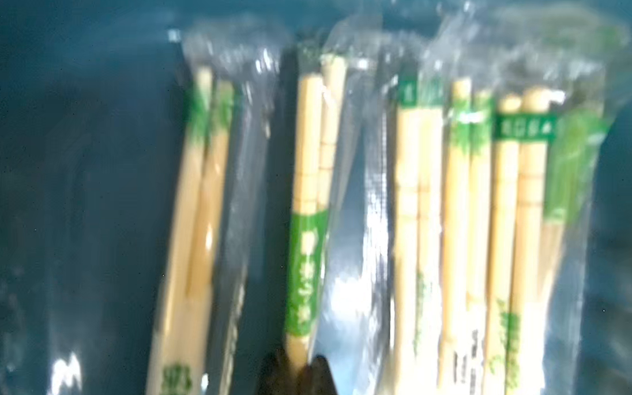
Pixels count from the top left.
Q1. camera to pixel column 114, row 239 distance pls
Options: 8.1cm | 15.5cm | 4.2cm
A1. 8.1cm

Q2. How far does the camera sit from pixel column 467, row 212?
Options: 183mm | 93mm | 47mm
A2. 93mm

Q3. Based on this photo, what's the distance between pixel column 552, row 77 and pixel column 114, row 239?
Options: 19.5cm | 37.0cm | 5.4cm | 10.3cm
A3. 10.3cm

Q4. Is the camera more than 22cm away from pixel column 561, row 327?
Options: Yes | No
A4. No

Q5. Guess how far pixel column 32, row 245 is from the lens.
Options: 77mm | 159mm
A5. 77mm

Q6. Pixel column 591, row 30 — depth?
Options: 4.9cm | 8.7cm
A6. 8.7cm

